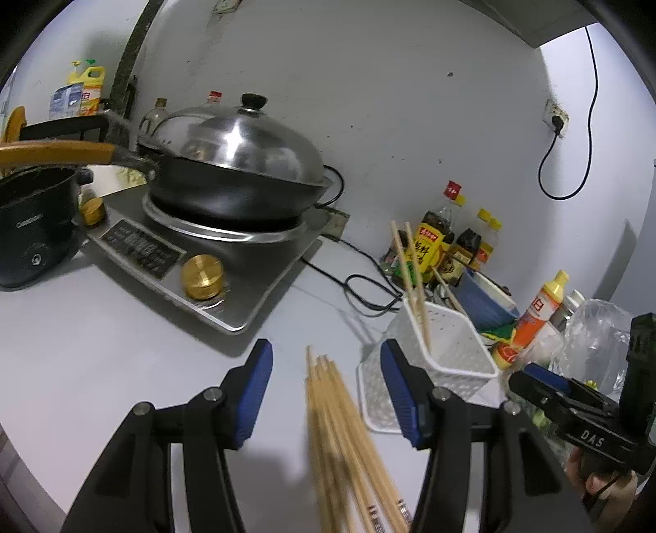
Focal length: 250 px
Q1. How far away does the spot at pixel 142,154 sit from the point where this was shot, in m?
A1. The depth is 0.208 m.

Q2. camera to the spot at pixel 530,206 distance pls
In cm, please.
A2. It's 49.8 cm away.

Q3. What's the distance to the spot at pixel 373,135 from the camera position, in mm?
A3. Maybe 523 mm.

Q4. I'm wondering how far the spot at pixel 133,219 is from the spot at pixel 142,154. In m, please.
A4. About 0.091 m apart.

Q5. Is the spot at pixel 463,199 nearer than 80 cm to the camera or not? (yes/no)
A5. Yes

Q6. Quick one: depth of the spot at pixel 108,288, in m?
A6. Approximately 0.242 m.

